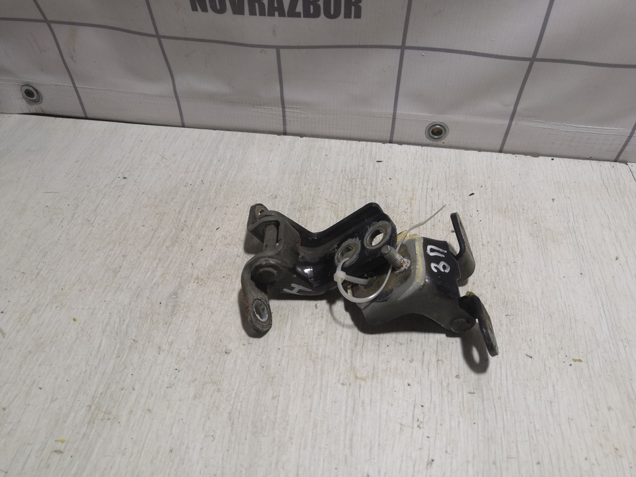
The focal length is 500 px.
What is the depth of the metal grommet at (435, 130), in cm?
49.5
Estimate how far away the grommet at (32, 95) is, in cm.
53.1
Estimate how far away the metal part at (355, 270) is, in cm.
35.9
